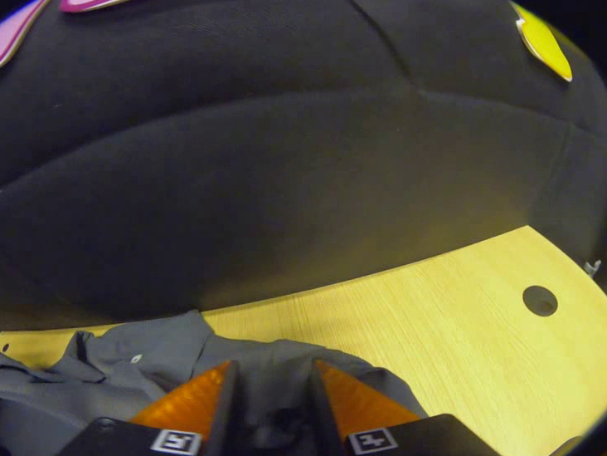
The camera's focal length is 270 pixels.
Looking through the camera, pixel (x=376, y=327) is about 251 millimeters away.
The distance separating the wooden table seen at (x=469, y=344) and the garment seen at (x=129, y=377) is roughly 360 millimeters.
Depth-wise, of pixel (x=239, y=203) and pixel (x=425, y=334), the nearer is pixel (x=239, y=203).
The distance from the camera to the garment seen at (x=129, y=377) is 196 millimeters.
Measured from the camera, the closer of the wooden table seen at (x=469, y=344) and pixel (x=94, y=260) is pixel (x=94, y=260).
The z-distance from the camera to pixel (x=119, y=185) is 131 millimeters.
From the camera's viewpoint, the closer of pixel (x=255, y=107) and pixel (x=323, y=199) is pixel (x=255, y=107).
